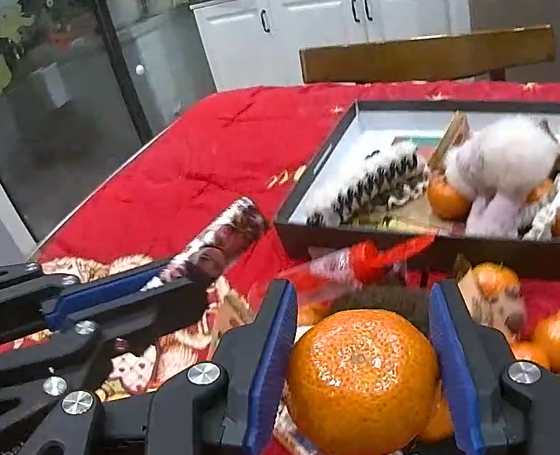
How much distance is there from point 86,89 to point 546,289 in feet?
6.16

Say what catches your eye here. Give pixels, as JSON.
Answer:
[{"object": "clear red-capped packet", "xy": [364, 262]}, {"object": "tube", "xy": [223, 239]}]

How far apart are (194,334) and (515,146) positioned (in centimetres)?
27.0

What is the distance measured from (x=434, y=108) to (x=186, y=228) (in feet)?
0.96

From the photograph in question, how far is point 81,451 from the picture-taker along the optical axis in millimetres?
63

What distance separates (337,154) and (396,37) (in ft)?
5.31

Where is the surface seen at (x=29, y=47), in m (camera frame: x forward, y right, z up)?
(1.388, -1.011, 0.646)

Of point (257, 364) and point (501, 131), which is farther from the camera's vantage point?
point (501, 131)

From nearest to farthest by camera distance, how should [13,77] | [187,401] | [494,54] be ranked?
1. [187,401]
2. [494,54]
3. [13,77]

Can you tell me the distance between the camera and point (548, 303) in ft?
0.82

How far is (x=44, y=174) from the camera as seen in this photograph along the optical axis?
158.0 centimetres

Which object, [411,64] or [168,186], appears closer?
[168,186]

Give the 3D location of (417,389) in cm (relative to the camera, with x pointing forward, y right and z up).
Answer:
(9.3, 3.0, -3.9)

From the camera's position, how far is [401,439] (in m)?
0.09

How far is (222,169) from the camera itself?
0.51 m

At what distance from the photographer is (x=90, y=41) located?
1.65 meters

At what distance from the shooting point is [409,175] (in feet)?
1.18

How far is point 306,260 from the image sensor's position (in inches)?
13.90
